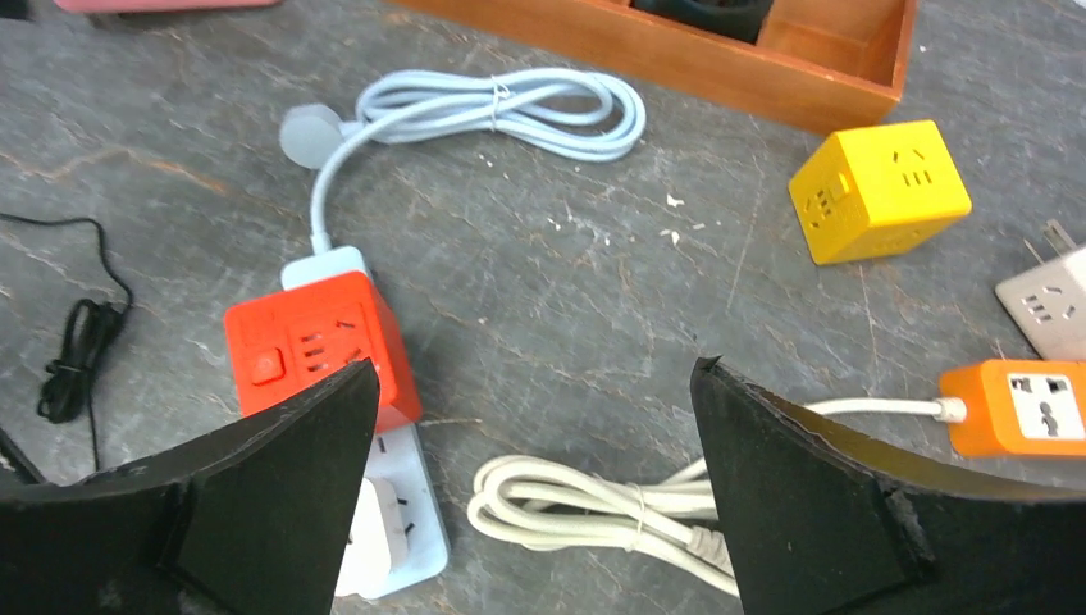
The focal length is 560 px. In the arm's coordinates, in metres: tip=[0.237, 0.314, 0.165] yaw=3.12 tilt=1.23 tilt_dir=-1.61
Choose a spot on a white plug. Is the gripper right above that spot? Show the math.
White plug: at (1043, 295)
Going straight down, the gripper lands at: (522, 440)
Gap right in the picture ≈ 0.291 m
Gap up in the picture ≈ 0.078 m
Picture right, in the arm's axes = (cos(yaw), sin(yaw)) = (cos(3.12), sin(3.12)) = (-1.000, 0.022)
Picture up, in the arm's axes = (-sin(yaw), cos(yaw)) = (-0.022, -1.000)
Move = gap right × picture right + gap up × picture up = 0.291 × (-1.000, 0.022) + 0.078 × (-0.022, -1.000) = (-0.293, -0.072) m
Goal = tip + move = (0.237, 0.314) + (-0.293, -0.072) = (-0.056, 0.242) m
Length of the move = √((-0.293)² + (-0.072)²) = 0.302 m
Lined up (within 0.02 m)? 0.302 ≥ 0.02, so no
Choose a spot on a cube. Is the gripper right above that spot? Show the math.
Cube: at (876, 188)
Going straight down, the gripper lands at: (522, 440)
Gap right in the picture ≈ 0.182 m
Gap up in the picture ≈ 0.123 m
Picture right, in the arm's axes = (cos(yaw), sin(yaw)) = (cos(3.12), sin(3.12)) = (-1.000, 0.022)
Picture up, in the arm's axes = (-sin(yaw), cos(yaw)) = (-0.022, -1.000)
Move = gap right × picture right + gap up × picture up = 0.182 × (-1.000, 0.022) + 0.123 × (-0.022, -1.000) = (-0.185, -0.119) m
Goal = tip + move = (0.237, 0.314) + (-0.185, -0.119) = (0.052, 0.195) m
Length of the move = √((-0.185)² + (-0.119)²) = 0.220 m
Lined up (within 0.02 m)? 0.220 ≥ 0.02, so no
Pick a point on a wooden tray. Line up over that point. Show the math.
Wooden tray: at (816, 80)
Going straight down, the gripper lands at: (522, 440)
Gap right in the picture ≈ 0.172 m
Gap up in the picture ≈ 0.206 m
Picture right, in the arm's axes = (cos(yaw), sin(yaw)) = (cos(3.12), sin(3.12)) = (-1.000, 0.022)
Picture up, in the arm's axes = (-sin(yaw), cos(yaw)) = (-0.022, -1.000)
Move = gap right × picture right + gap up × picture up = 0.172 × (-1.000, 0.022) + 0.206 × (-0.022, -1.000) = (-0.177, -0.202) m
Goal = tip + move = (0.237, 0.314) + (-0.177, -0.202) = (0.060, 0.112) m
Length of the move = √((-0.177)² + (-0.202)²) = 0.269 m
Lined up already (within 0.02 m)? 0.269 ≥ 0.02, so no
